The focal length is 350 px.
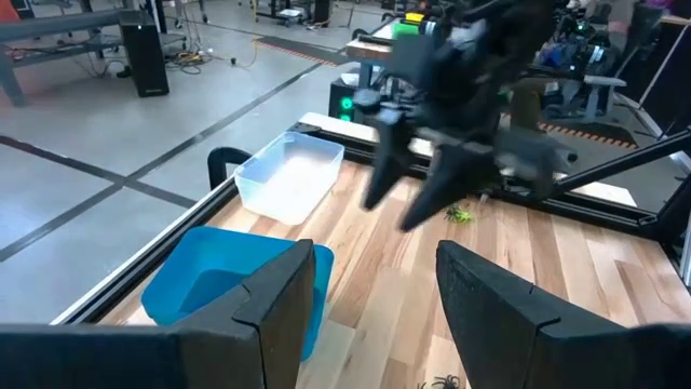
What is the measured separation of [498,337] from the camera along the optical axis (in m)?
0.072

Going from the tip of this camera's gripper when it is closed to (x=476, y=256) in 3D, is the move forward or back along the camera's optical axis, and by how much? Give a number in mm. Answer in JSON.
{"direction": "back", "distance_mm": 19}

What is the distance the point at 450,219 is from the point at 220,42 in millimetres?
4955

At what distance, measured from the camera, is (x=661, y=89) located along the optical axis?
10.335 ft

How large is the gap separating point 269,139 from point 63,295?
1.607 metres

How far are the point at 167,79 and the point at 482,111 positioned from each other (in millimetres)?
3547

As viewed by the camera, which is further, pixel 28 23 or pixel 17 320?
pixel 28 23

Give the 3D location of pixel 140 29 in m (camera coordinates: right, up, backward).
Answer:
(-1.701, 1.380, -2.851)

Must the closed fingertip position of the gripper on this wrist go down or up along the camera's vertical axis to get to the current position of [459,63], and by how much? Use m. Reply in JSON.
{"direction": "up", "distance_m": 0.109}

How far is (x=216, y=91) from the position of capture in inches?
131.21

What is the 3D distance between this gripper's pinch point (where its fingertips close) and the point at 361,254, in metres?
0.416

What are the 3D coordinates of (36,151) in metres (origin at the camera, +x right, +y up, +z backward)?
(-1.990, 0.292, -2.213)

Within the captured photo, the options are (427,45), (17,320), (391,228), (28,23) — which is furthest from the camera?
(28,23)

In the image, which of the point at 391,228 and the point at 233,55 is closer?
the point at 391,228

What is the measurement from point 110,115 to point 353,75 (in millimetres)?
1966

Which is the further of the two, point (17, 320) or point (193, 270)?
point (17, 320)

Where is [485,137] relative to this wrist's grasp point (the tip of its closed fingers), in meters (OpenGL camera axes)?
(0.088, 0.062, -0.140)

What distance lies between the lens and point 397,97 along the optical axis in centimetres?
30.1

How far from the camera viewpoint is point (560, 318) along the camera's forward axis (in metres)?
0.062

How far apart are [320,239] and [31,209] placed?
6.610 feet

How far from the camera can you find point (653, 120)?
3.193 m

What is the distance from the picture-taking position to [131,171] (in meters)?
2.154

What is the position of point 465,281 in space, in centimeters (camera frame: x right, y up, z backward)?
(2.9, -2.0, -8.5)

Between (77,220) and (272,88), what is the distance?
7.433 feet

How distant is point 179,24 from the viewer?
473.2 centimetres

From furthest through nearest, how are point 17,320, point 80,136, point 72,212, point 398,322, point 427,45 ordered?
1. point 80,136
2. point 72,212
3. point 17,320
4. point 398,322
5. point 427,45

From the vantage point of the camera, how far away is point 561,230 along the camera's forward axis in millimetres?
616
